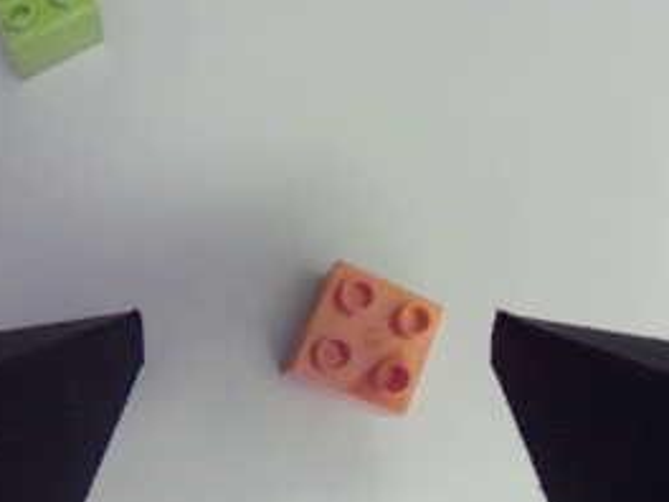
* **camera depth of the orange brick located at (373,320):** 142 millimetres
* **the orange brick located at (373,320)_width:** 32 millimetres
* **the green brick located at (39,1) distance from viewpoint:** 156 millimetres
